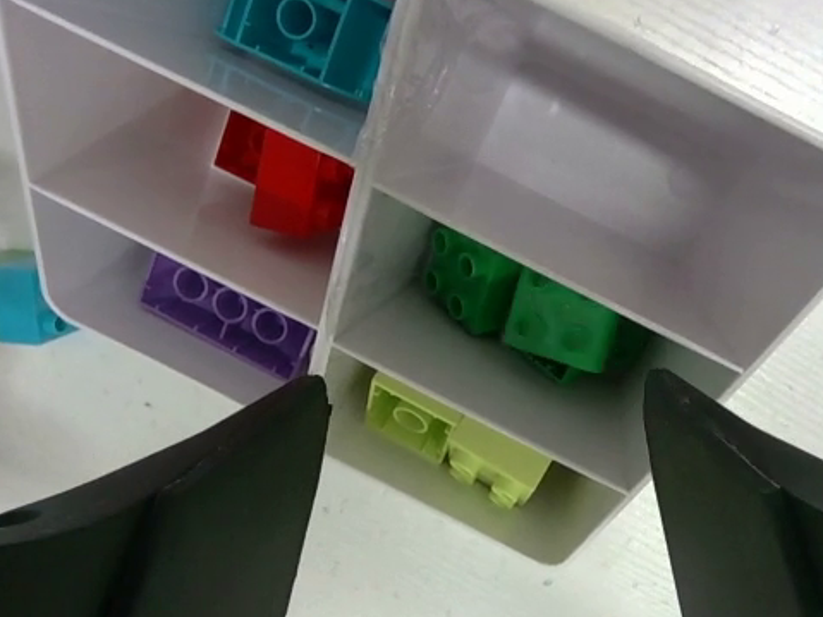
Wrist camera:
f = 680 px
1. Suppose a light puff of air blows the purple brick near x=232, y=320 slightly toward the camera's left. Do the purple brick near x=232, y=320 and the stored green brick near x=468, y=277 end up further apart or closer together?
Further apart
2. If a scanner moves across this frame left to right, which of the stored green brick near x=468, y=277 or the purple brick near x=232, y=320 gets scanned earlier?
The purple brick
